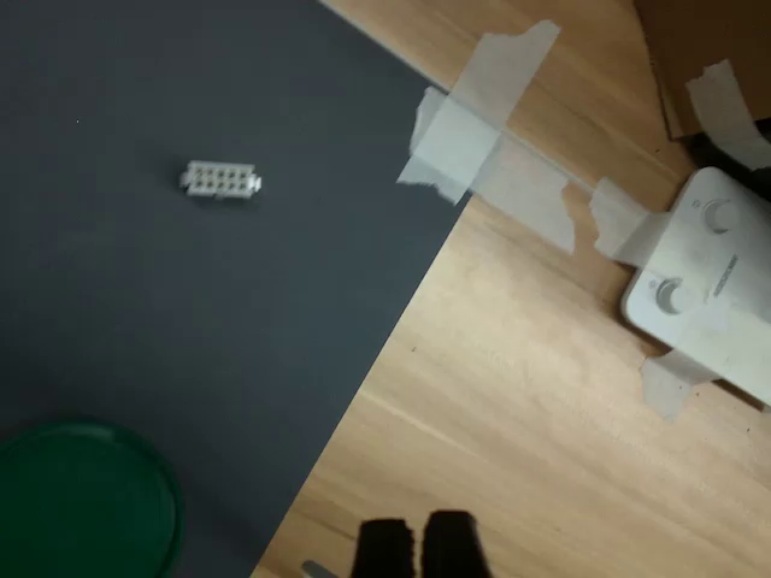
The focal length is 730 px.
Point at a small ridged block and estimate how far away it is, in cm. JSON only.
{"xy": [223, 181], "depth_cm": 28.8}
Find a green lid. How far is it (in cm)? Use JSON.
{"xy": [78, 499], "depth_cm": 30.4}
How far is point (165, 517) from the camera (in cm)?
31.2
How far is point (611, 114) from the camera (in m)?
0.353
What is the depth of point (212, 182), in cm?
28.8
